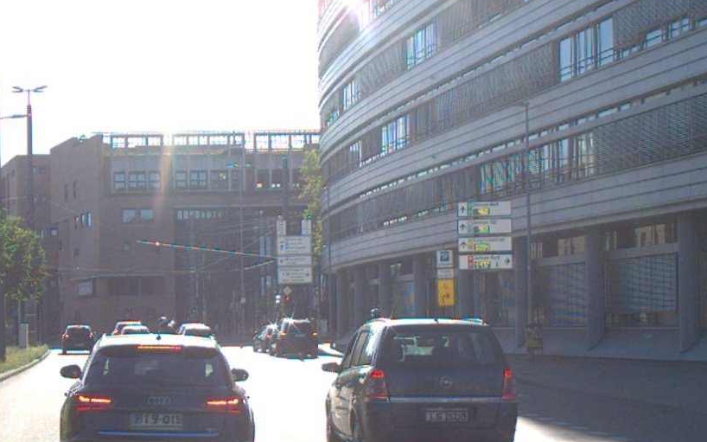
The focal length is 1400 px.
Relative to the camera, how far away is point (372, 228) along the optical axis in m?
70.7

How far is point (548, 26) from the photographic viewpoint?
164 feet

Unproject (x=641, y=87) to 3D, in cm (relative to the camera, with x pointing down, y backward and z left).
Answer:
(-376, -4360, -860)

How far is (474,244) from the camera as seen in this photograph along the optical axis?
4778 cm

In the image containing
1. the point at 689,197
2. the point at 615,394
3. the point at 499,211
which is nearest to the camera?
the point at 615,394

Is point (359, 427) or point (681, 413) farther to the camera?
point (681, 413)

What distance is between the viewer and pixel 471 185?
186 feet

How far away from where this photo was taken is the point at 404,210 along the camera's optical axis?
64860 mm

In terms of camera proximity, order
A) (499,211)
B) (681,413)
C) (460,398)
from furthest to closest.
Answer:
(499,211) → (681,413) → (460,398)

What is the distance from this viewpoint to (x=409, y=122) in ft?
213

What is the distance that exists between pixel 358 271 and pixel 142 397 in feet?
213

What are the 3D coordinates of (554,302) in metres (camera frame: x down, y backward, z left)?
(2.85, -52.11, -7.29)

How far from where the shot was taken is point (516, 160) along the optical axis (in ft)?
174

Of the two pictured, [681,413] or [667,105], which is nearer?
[681,413]

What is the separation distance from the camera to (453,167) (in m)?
58.8

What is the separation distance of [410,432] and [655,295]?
31.8m

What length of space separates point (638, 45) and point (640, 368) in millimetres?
9865

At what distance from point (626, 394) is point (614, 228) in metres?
18.0

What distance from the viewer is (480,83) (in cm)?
5600

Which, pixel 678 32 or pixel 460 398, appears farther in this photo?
pixel 678 32

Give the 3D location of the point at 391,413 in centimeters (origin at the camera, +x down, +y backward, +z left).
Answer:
(188, -1443, -40)

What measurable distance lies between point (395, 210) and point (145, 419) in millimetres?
54995

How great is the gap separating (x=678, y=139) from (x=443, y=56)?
19.6 m
